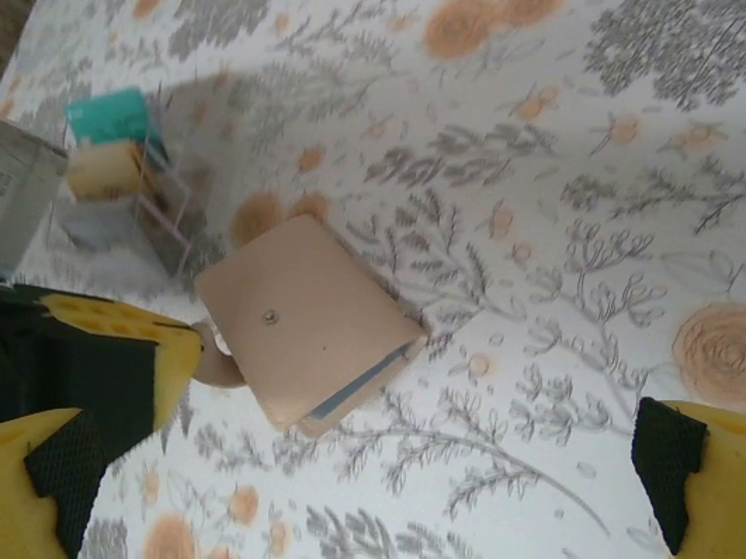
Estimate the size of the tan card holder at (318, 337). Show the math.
Physical span: about 8.8 cm
Edges: (230, 385), (363, 266)
Apparent span = sqrt((363 - 230)^2 + (385 - 266)^2) = 178 px
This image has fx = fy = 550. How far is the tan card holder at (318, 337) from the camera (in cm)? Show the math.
Distance from the camera = focal length * physical span / apparent span = 550 * 8.8 / 178 = 27.2 cm
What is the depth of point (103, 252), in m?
0.384
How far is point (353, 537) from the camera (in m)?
0.247
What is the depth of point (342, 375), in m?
0.244
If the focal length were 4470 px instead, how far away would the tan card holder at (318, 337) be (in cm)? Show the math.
Distance from the camera = focal length * physical span / apparent span = 4470 * 8.8 / 178 = 221.0 cm
